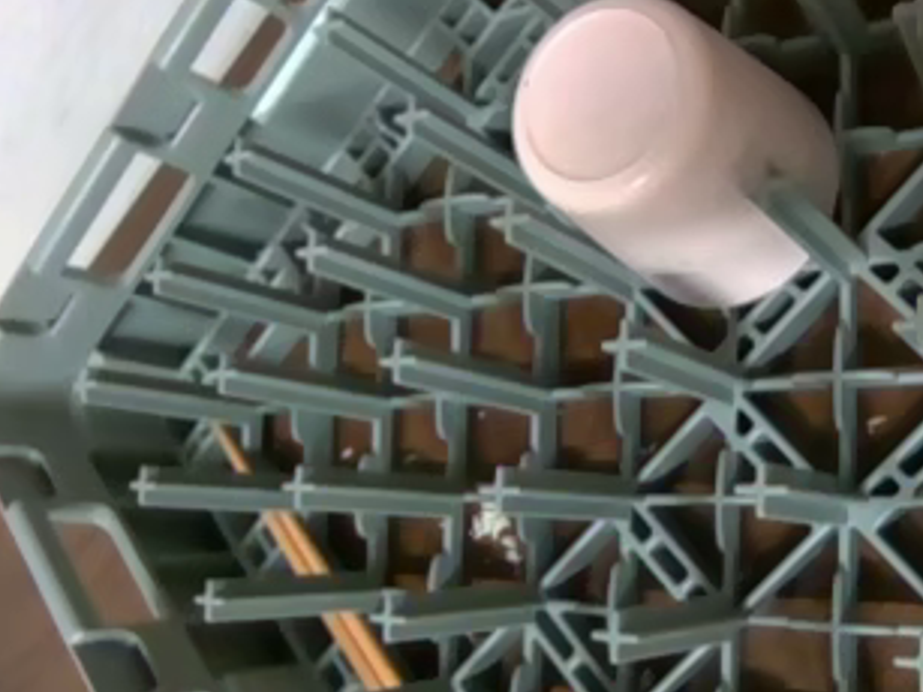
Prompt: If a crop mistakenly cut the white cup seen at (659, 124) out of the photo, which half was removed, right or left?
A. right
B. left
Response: A.

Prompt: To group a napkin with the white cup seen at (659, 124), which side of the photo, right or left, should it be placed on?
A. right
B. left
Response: A.

